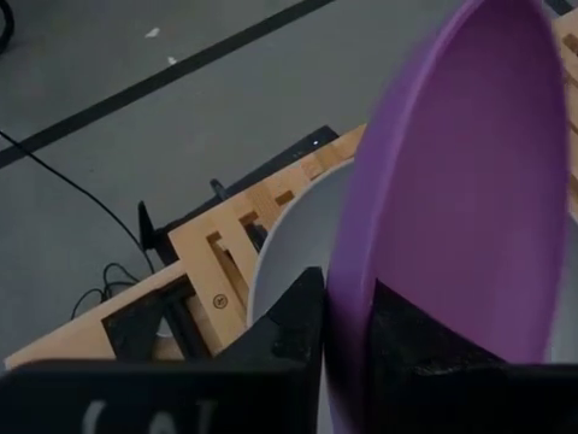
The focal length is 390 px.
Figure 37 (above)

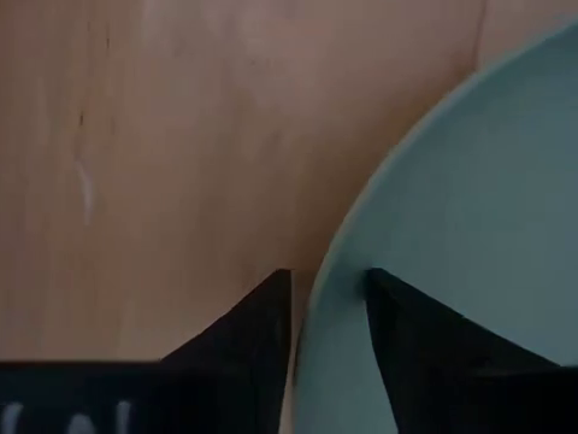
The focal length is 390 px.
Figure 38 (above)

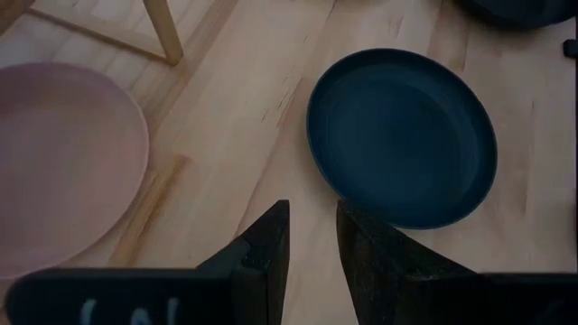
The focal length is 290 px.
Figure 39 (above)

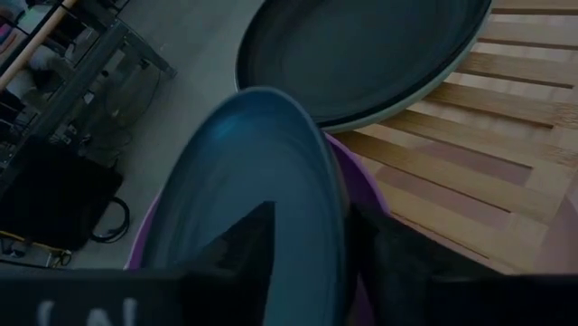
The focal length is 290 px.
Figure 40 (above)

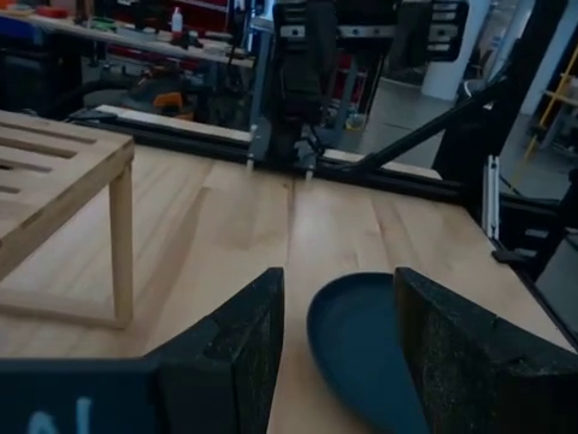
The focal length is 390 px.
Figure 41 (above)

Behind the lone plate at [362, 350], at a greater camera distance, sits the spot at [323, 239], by 184 millimeters.
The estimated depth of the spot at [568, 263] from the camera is 2640 millimeters.
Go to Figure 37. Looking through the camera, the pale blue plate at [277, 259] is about 210 millimeters away.
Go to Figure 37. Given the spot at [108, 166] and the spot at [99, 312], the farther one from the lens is the spot at [108, 166].
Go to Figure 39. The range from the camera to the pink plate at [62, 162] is 270 millimeters.
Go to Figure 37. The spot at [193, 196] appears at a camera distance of 1362 millimeters.
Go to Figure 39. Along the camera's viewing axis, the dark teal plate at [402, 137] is 314 millimeters out.
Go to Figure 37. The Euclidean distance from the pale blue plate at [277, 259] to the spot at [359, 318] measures 131 millimeters.
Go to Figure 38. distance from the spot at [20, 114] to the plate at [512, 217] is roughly 134 millimeters
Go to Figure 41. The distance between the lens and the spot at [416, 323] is 87 millimeters.
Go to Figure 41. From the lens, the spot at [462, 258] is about 560 millimeters away.
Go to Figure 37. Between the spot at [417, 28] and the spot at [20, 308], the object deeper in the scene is the spot at [417, 28].
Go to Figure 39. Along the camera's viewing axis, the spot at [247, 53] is 338 millimeters out.
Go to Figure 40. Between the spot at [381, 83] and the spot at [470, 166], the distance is 76 millimeters.
